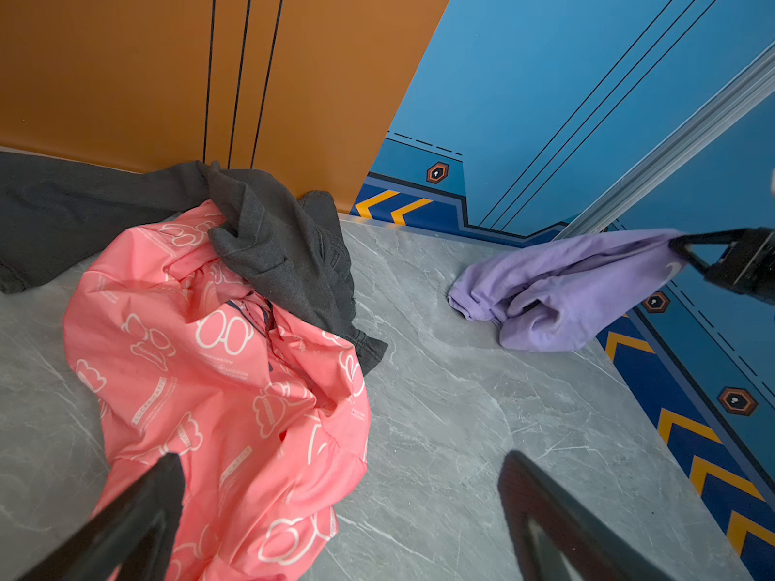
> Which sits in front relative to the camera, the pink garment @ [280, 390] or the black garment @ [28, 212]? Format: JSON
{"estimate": "pink garment"}
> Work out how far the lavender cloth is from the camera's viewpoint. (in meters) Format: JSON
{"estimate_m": 0.525}
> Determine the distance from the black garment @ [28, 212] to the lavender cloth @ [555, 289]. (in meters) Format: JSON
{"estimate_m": 0.727}
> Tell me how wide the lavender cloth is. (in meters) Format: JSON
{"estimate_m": 0.176}
